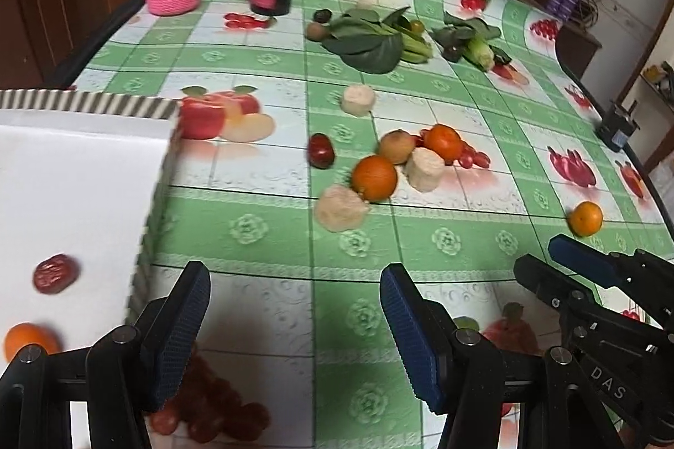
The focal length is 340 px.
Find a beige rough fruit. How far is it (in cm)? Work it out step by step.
Pixel: (339, 210)
Edges: (320, 196), (360, 224)
Size in the image = sqrt((360 - 320)^2 + (224 - 196)^2) = 49 px
Real size ≈ 3.2 cm
Depth = focal length * real size / size in the image = 340 * 3.2 / 49 = 22.2 cm
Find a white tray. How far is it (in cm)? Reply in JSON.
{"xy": [20, 178], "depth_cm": 19.3}
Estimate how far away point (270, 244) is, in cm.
20.5
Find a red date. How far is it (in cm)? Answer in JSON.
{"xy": [53, 275], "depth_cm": 15.0}
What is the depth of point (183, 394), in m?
0.142
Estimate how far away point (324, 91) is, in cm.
31.3
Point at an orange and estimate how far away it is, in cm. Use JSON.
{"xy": [585, 220], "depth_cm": 22.5}
